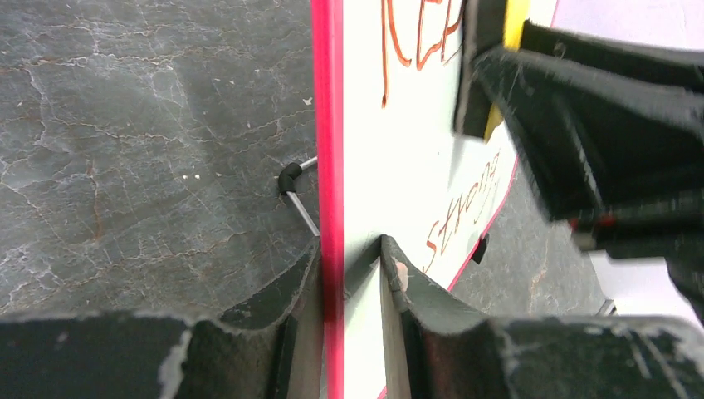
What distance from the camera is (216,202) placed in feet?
0.719

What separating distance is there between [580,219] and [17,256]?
0.808ft

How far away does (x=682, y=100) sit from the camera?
11.8 cm

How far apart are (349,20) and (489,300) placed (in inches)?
14.79

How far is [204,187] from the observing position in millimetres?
217

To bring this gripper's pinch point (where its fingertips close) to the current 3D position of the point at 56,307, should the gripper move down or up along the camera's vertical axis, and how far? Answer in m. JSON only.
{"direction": "down", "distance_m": 0.029}

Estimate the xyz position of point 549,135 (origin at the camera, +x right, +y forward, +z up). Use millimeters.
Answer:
(81, 151, 28)

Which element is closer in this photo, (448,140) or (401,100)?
(401,100)

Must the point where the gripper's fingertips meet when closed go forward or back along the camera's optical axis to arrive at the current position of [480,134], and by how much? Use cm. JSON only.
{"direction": "forward", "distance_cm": 2.8}

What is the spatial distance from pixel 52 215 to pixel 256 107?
0.454 ft

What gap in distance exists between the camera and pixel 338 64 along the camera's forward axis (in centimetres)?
9.0

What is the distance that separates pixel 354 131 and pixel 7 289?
162 millimetres

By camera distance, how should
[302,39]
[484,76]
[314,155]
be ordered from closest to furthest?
[484,76] → [314,155] → [302,39]

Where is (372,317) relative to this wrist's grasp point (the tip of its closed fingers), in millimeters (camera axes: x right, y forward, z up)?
(8, 6, -32)

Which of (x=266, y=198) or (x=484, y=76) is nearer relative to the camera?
(x=484, y=76)

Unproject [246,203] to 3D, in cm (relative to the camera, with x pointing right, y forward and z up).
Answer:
(-7.2, 23.3, -0.2)

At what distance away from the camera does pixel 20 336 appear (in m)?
0.033

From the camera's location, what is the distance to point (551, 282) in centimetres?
52.8

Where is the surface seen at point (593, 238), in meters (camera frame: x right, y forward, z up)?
(0.100, 0.151, -0.016)

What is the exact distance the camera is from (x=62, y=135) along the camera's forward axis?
0.176m

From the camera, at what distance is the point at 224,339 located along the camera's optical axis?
4.1cm

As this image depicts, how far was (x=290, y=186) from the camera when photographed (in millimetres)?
260

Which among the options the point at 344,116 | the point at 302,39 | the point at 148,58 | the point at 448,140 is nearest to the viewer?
the point at 344,116

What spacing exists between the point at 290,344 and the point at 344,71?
0.217 feet

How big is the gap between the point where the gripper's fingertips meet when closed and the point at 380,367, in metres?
0.076

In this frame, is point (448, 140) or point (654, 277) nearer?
point (448, 140)

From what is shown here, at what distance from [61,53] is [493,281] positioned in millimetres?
423
